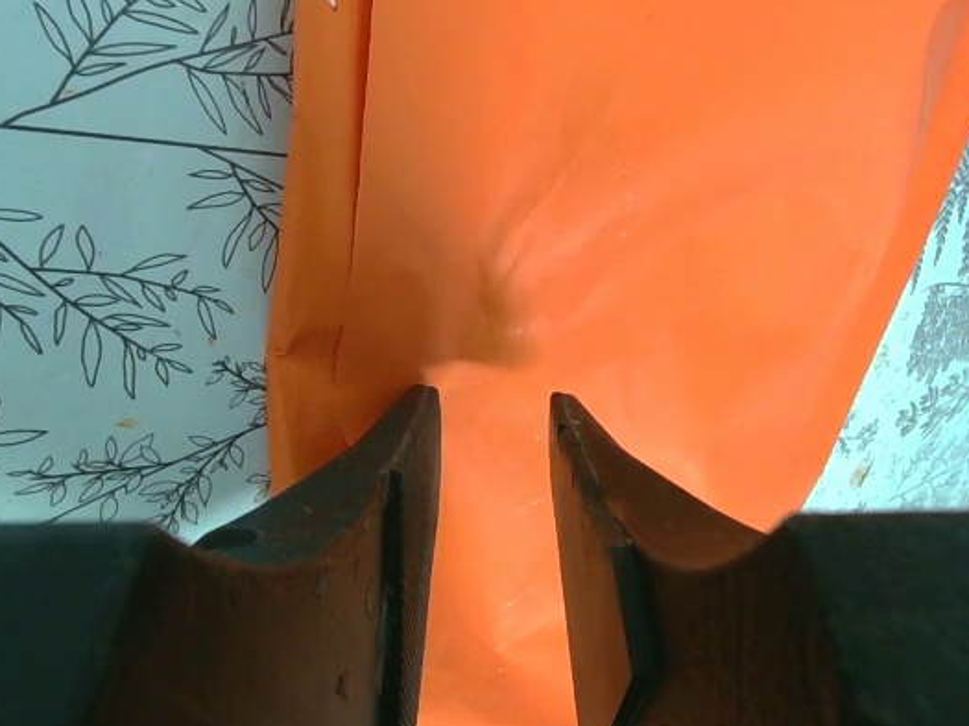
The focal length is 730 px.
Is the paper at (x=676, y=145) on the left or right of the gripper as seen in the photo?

Right!

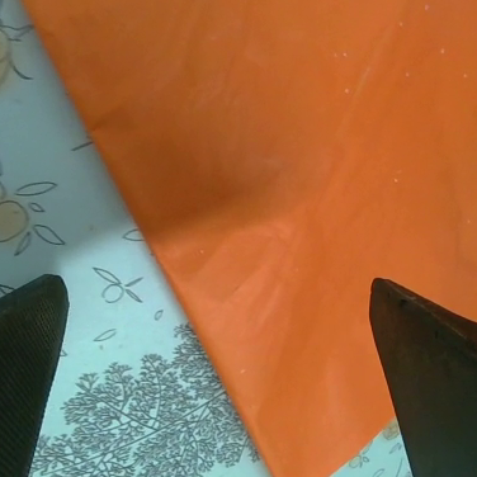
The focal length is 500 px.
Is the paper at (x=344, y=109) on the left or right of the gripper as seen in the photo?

Right!

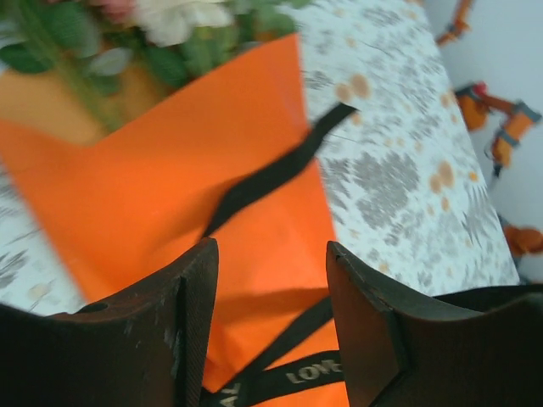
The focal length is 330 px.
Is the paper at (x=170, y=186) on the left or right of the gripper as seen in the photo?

Left!

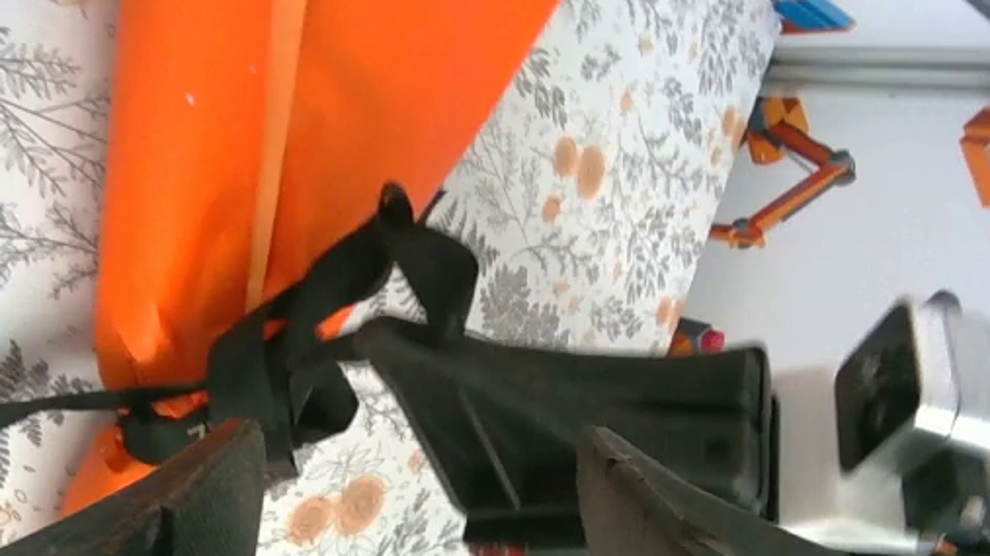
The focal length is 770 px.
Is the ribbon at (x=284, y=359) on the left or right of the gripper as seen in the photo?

Left!

